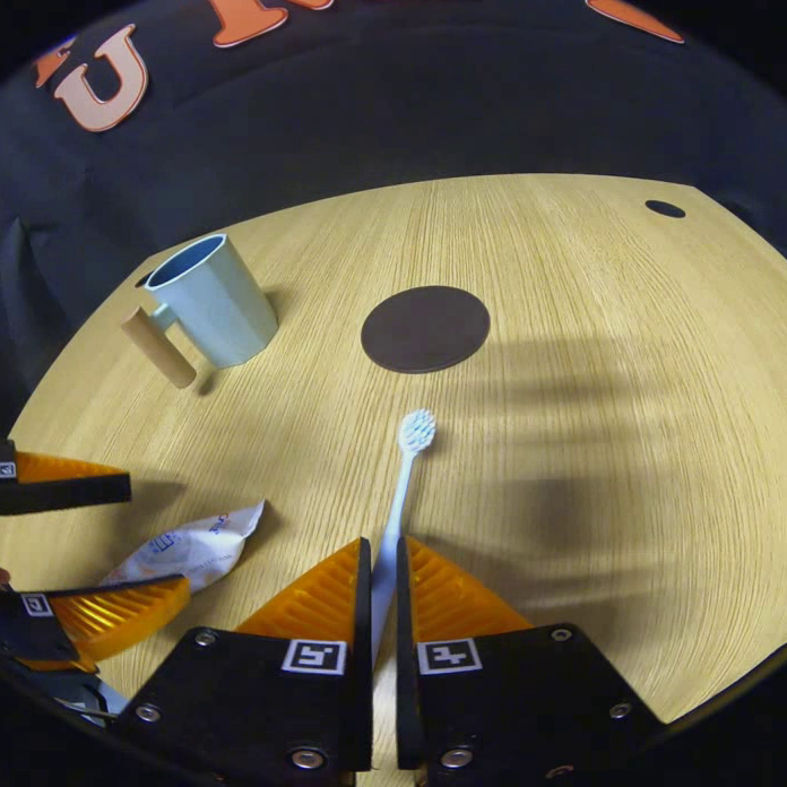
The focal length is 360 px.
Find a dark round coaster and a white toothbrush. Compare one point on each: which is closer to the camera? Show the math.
Dark round coaster: pixel (426, 327), depth ≈ 23.2 cm
White toothbrush: pixel (416, 429), depth ≈ 17.6 cm
Compare the depths: 17.6 < 23.2
Closer to the camera: white toothbrush
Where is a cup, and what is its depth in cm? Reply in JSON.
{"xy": [206, 291], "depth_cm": 21.2}
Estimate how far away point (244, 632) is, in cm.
7.5
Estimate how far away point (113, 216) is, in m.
0.520
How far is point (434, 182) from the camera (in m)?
0.418
